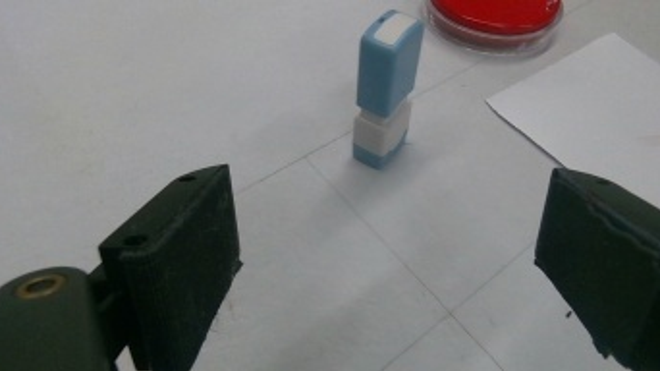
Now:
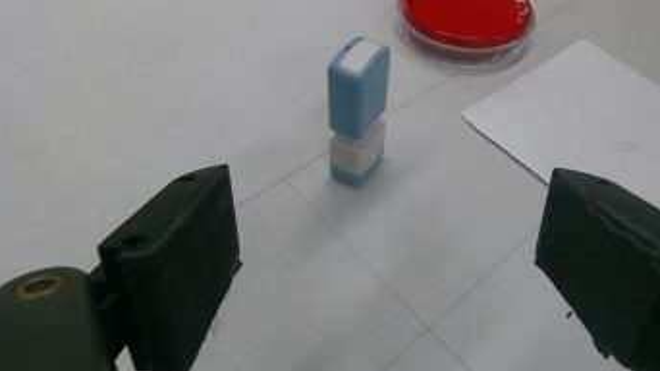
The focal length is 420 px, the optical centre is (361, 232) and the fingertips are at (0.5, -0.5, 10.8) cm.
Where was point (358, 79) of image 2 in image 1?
[391, 52]
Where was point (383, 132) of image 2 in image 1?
[408, 114]
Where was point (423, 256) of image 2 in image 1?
[445, 240]
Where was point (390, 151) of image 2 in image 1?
[414, 135]
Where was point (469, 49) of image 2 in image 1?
[496, 36]
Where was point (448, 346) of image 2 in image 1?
[470, 331]
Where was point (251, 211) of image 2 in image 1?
[271, 187]
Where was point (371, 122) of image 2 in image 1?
[399, 101]
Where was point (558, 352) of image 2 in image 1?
[577, 342]
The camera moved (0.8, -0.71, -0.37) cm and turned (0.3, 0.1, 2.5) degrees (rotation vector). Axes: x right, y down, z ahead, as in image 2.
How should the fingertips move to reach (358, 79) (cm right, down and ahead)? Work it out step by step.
Same point in image 1: (391, 52)
Lens distortion: small
With the camera's turn undone = (391, 52) rotated by (-0.3, -0.1, -2.5) degrees = (382, 53)
Shift in y = 53 - 79 = -26 px
Pixels from centre = 53 - 232 = -179 px
Depth = (focal length · move down - pixels from centre · move ahead) / shift = (420 · (-0.71) - (-179) · (-0.37)) / (-26) = (-298.2 - 66.23) / (-26) = -364.43 / (-26) = 14.0 cm
Right of the camera = (x - centre x) · depth / focal length = (358 - 361) · 14.0 / 420 = -0.1 cm
Down from the camera = (y - centre y) · depth / focal length = (79 - 232) · 14.0 / 420 = -5.1 cm
Offset = (right, down, depth) - fingertips = (-0.1, -5.1, 14.0) - (0.5, -0.5, 10.8) = (-0.6, -4.6, 3.2) cm
Between the fingers? no
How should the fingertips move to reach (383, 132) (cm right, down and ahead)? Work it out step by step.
Same point in image 1: (408, 114)
Lens distortion: small
With the camera's turn undone = (408, 114) rotated by (-0.3, -0.1, -2.5) degrees = (402, 114)
Shift in x = 402 - 383 = 19 px
Pixels from centre = 402 - 361 = 41 px
Depth = (focal length · move right - pixels from centre · move ahead) / shift = (420 · 0.8 - 41 · (-0.37)) / 19 = (336 - (-15.17)) / 19 = 351.17 / 19 = 18.5 cm
Right of the camera = (x - centre x) · depth / focal length = (383 - 361) · 18.5 / 420 = 1.0 cm
Down from the camera = (y - centre y) · depth / focal length = (132 - 232) · 18.5 / 420 = -4.4 cm
Offset = (right, down, depth) - fingertips = (1.0, -4.4, 18.5) - (0.5, -0.5, 10.8) = (0.5, -3.9, 7.7) cm
Between the fingers? no
